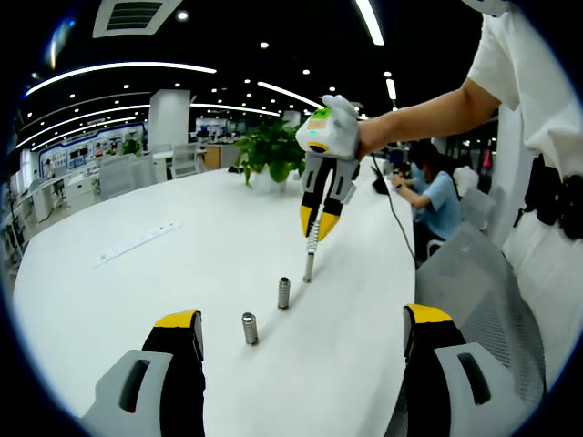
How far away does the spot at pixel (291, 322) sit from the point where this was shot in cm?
25
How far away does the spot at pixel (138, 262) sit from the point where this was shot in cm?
30
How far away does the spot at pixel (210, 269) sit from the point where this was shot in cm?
33
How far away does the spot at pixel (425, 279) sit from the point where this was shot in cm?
33
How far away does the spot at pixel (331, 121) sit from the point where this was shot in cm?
21
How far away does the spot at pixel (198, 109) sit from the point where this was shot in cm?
485
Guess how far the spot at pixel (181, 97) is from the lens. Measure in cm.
397
